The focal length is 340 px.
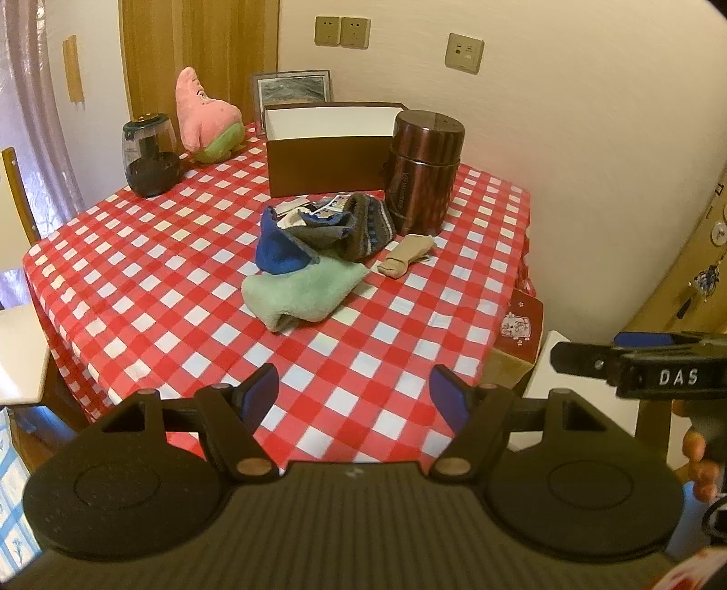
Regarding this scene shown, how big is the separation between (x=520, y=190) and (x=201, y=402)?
828mm

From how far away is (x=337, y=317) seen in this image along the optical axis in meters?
0.42

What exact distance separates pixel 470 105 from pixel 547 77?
0.21 m

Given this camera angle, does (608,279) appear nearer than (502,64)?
No

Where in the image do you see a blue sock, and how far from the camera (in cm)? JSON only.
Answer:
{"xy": [277, 250], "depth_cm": 42.2}

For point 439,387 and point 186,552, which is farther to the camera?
point 439,387

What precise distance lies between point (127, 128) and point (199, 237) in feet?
0.96

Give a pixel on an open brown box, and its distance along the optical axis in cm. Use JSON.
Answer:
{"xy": [327, 154], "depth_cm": 57.1}

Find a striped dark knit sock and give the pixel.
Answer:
[368, 227]

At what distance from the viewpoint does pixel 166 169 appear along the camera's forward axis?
0.58m

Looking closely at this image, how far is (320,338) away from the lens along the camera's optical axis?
399mm

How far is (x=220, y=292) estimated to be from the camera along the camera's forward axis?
434 mm

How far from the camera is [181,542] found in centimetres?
3.7

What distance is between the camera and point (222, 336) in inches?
15.15

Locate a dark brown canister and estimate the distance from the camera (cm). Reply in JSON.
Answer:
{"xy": [425, 173], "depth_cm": 46.8}

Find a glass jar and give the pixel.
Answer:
(150, 154)

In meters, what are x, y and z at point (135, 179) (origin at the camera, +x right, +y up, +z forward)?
(-0.441, 0.223, 0.559)

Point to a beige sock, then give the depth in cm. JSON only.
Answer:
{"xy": [405, 259], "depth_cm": 48.8}

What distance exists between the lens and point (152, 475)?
0.05 meters

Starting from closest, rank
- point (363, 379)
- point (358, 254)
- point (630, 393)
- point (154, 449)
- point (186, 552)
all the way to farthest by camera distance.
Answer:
point (186, 552), point (154, 449), point (630, 393), point (363, 379), point (358, 254)

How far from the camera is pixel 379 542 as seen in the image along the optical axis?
42 millimetres

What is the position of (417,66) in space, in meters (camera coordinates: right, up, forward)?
(0.157, 0.549, 0.696)

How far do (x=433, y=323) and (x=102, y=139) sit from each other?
961 millimetres
